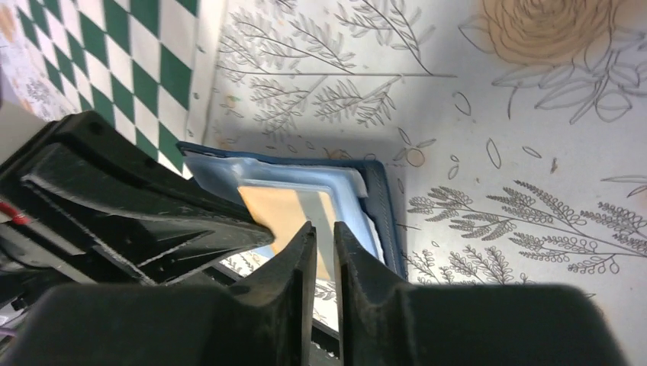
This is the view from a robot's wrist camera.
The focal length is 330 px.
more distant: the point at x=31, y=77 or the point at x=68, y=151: point at x=31, y=77
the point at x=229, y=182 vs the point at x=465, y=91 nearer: point at x=465, y=91
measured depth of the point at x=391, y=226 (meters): 0.18
